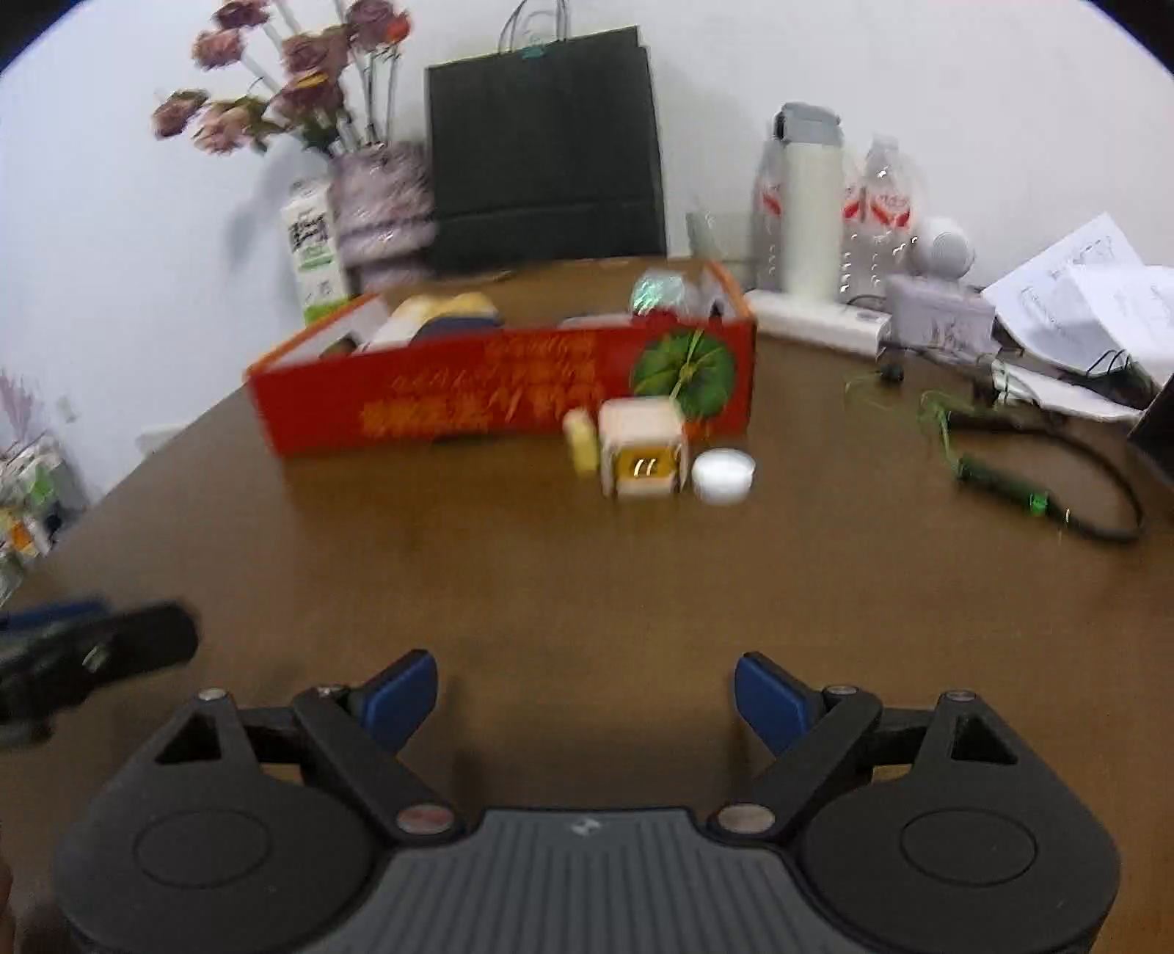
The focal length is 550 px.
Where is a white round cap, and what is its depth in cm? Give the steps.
Position in the image: (723, 475)
Endpoints: (691, 477), (753, 477)
Apparent span = 753 - 691 = 62 px
True span ≈ 3.1 cm
Distance from the camera = focal length × true span / apparent span = 550 × 3.1 / 62 = 27.5 cm
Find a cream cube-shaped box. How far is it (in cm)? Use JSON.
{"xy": [644, 448], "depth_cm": 25.5}
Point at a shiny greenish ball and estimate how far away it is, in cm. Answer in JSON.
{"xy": [657, 294], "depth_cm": 42.5}
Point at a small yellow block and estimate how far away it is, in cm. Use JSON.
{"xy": [582, 439], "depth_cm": 28.2}
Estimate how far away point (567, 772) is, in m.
0.15
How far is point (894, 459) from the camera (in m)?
0.28
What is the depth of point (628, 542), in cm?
24.0
